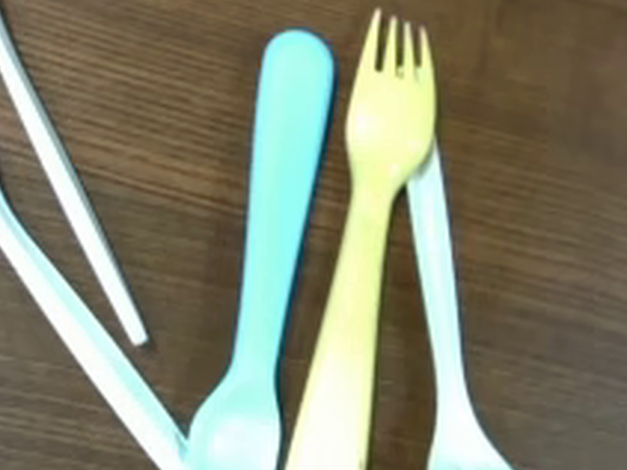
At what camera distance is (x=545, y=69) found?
1.027ft

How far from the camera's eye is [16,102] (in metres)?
0.268

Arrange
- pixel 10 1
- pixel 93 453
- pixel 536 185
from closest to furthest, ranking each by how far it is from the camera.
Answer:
1. pixel 93 453
2. pixel 10 1
3. pixel 536 185

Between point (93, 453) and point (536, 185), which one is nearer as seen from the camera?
point (93, 453)

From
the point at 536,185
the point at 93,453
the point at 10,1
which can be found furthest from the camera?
the point at 536,185

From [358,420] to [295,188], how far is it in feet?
0.220

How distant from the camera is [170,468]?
25.7 centimetres

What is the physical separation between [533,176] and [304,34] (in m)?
0.082

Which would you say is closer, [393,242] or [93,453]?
[93,453]

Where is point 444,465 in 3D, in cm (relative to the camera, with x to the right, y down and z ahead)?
(3.5, 6.3, 27.4)

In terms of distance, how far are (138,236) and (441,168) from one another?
93 millimetres

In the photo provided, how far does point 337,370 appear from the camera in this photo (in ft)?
0.892

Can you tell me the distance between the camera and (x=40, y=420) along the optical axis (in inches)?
9.94

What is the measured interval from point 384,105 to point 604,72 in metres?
0.077

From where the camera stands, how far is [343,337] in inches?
10.80

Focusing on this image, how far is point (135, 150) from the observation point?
275mm

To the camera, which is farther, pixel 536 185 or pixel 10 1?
pixel 536 185

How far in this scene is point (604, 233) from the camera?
0.306 metres

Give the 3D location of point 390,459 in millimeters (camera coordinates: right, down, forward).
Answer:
(20, 62, 275)

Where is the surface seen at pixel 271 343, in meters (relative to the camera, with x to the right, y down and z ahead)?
(-0.012, 0.030, 0.269)

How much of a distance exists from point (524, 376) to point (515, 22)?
0.361 feet

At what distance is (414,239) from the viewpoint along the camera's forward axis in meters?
0.289

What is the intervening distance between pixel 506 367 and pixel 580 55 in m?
0.103
